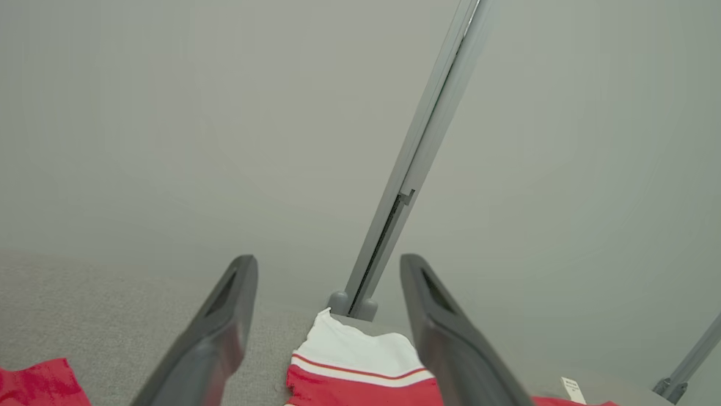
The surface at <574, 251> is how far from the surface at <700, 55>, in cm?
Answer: Just about 45.5 cm.
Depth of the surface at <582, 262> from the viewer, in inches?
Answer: It's 33.5 in away.
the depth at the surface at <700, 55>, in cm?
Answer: Roughly 75.4 cm.
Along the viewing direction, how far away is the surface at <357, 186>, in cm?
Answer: It's about 71.2 cm away.
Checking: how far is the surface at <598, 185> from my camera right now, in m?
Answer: Around 0.800 m.
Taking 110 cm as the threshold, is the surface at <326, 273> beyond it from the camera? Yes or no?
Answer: No
